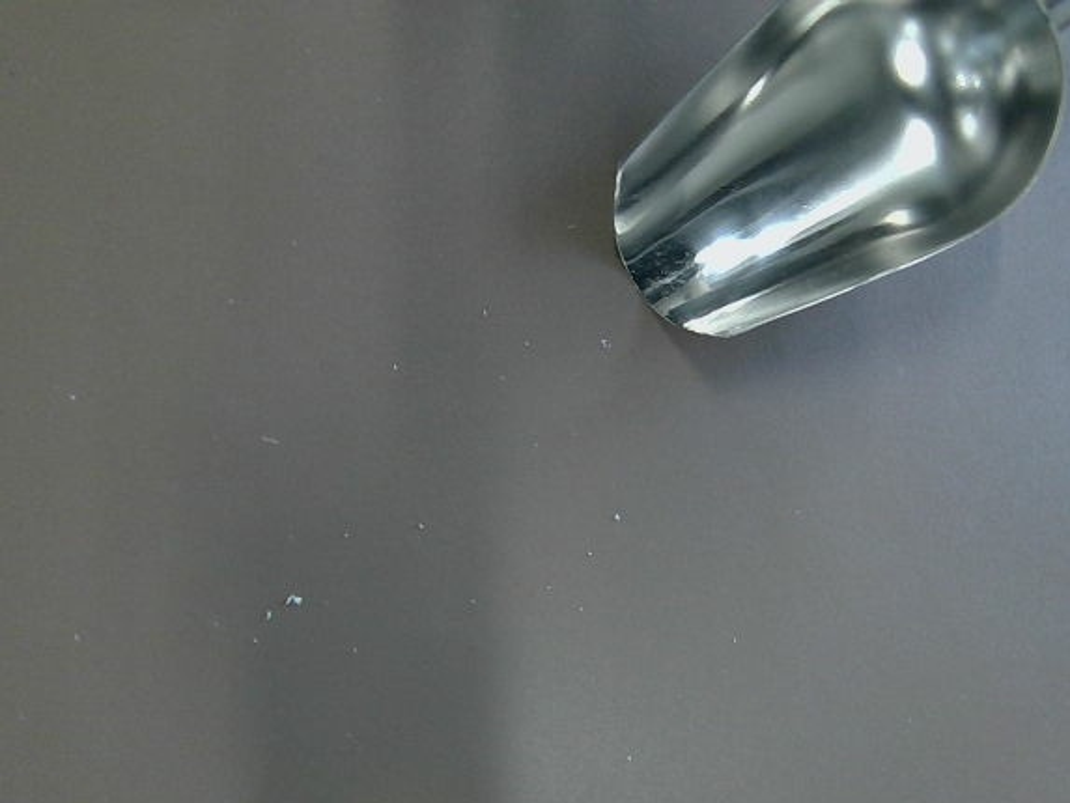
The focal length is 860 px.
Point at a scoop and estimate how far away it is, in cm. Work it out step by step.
Position in the image: (841, 169)
Edge pixels: (614, 230), (1058, 46)
Apparent size = √((1058 − 614)² + (230 − 46)²) = 481 px
Physical size ≈ 14.9 cm
Distance = focal length × physical size ÷ apparent size = 860 × 14.9 ÷ 481 = 26.6 cm
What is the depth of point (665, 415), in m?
0.311
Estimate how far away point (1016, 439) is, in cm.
31.2
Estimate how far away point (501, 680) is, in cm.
31.1
